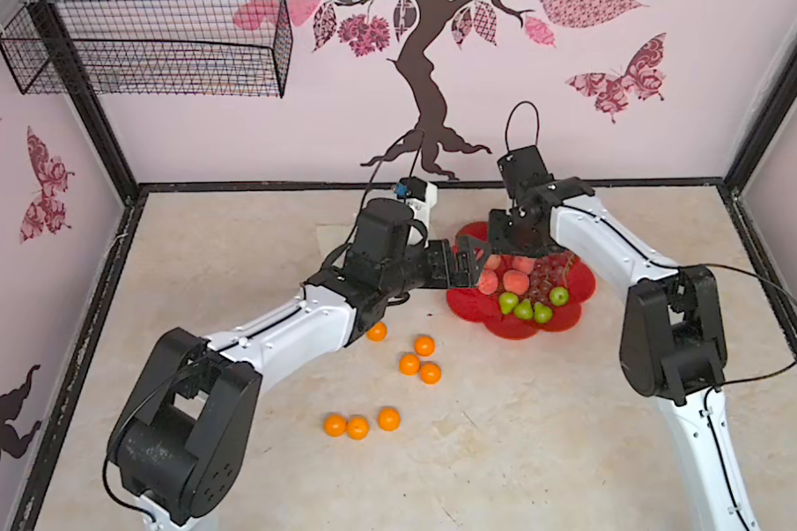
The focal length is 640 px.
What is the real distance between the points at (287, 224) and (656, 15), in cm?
72.3
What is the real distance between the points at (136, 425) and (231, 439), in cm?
7.8
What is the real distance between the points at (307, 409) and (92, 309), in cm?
45.6
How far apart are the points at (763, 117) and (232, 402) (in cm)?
107.0
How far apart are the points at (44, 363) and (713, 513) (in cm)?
93.6
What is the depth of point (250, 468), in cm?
89.6
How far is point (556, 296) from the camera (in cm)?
103.4
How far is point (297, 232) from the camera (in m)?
1.155
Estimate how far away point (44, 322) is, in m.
0.971
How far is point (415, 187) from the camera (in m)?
0.819
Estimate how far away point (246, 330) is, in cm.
56.8
